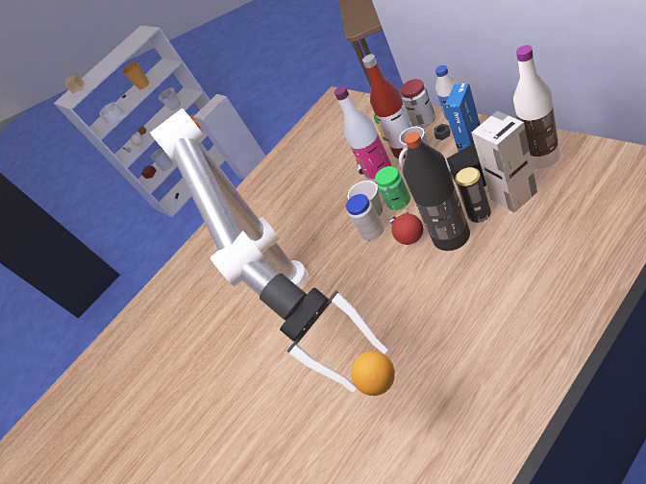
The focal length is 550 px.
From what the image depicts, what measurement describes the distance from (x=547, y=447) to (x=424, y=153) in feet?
1.821

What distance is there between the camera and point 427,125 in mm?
1530

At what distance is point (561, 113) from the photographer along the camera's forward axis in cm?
172.4

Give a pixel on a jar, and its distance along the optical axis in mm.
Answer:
[392,188], 1325 mm

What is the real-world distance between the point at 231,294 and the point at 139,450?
16.81 inches

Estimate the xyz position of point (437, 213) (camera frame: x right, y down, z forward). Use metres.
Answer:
(0.240, -0.060, 1.152)

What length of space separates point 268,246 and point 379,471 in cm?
52.6

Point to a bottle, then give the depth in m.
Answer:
(434, 194), 1.110 m

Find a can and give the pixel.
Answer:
(473, 194)

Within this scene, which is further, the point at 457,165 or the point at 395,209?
the point at 395,209

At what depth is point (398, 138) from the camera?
4.733 feet

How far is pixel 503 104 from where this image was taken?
186.0cm

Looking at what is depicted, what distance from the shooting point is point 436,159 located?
1.077m

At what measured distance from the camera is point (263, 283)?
2.976 feet

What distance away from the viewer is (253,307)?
1386 mm

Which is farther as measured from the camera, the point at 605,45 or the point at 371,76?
the point at 605,45

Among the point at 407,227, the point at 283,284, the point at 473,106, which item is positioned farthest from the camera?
the point at 473,106

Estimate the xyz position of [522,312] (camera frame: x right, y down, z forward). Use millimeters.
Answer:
(392, 139, 1082)

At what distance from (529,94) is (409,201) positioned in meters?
0.377

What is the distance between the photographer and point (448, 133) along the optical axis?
4.824 ft
